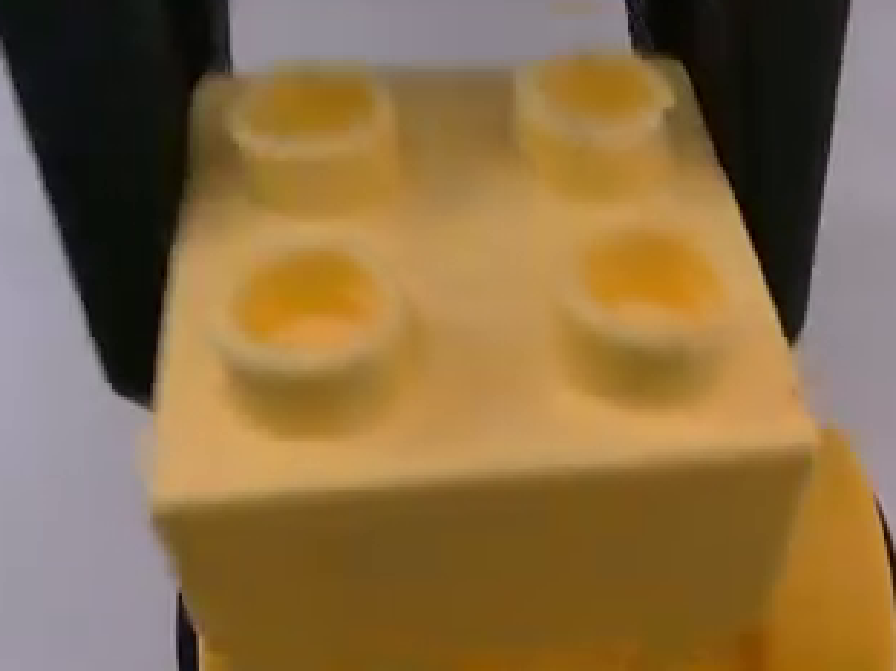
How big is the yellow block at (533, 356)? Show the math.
Actual size ≈ 3.2 cm
Edge pixels: (157, 404), (777, 326)
Size in the image = √((777 - 157)² + (404 - 326)²) = 625 px
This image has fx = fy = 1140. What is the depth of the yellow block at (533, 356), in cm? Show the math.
Depth = focal length × actual size / size in the image = 1140 × 3.2 / 625 = 5.8 cm
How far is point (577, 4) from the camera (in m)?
0.21
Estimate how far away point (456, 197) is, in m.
0.07
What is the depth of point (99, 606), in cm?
12.5
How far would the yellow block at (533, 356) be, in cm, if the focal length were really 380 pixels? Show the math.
Depth = focal length × actual size / size in the image = 380 × 3.2 / 625 = 1.9 cm
